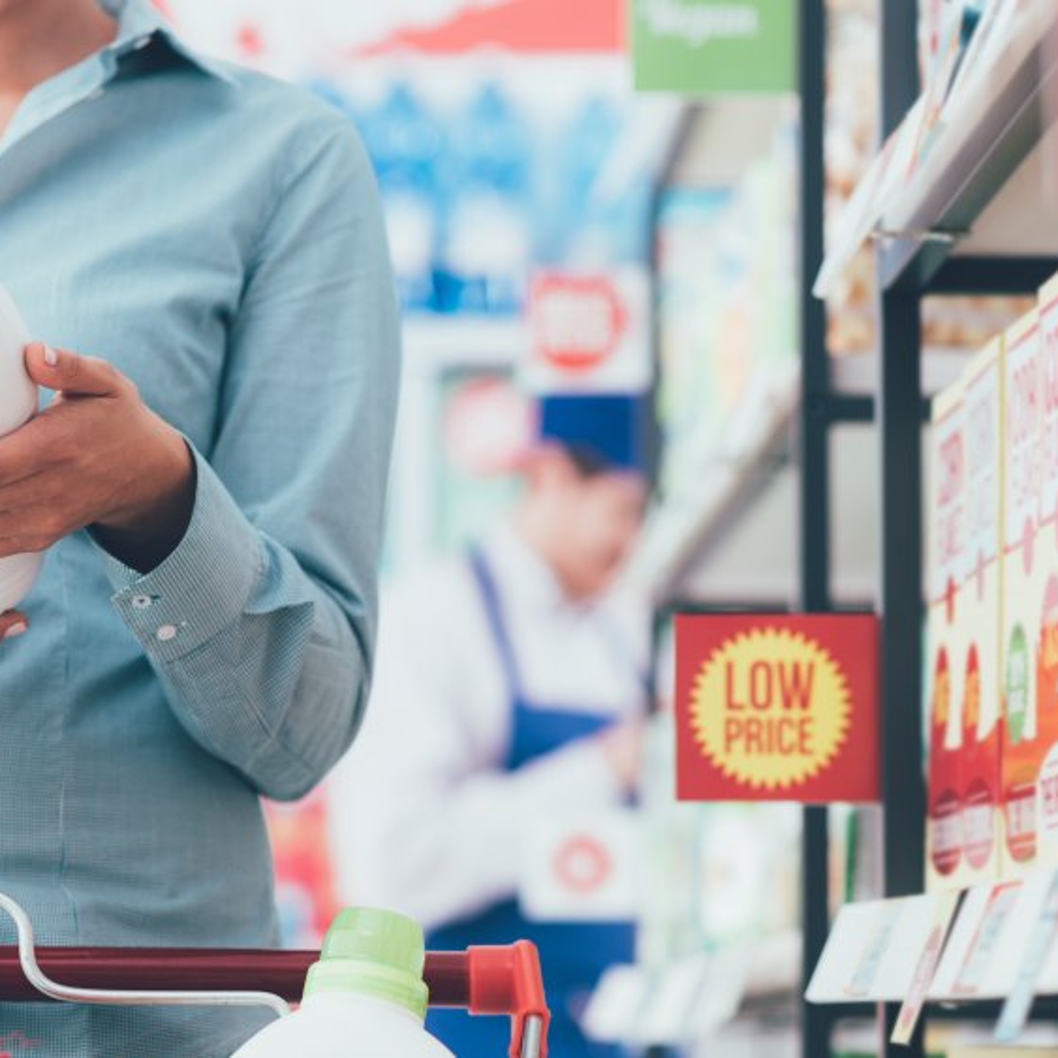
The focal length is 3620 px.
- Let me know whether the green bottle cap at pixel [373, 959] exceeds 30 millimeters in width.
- yes
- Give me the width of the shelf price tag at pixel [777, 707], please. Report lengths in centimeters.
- Somewhere near 13.3 centimeters.
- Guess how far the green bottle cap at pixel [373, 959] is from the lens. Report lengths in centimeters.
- 167.8 centimeters from the camera.
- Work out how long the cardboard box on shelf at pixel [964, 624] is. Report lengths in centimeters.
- Looks like 32.6 centimeters.
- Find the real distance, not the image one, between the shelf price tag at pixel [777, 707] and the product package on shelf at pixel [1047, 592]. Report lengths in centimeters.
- Straight line: 43.2 centimeters.
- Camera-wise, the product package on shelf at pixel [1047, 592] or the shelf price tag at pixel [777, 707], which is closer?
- The product package on shelf is nearer.
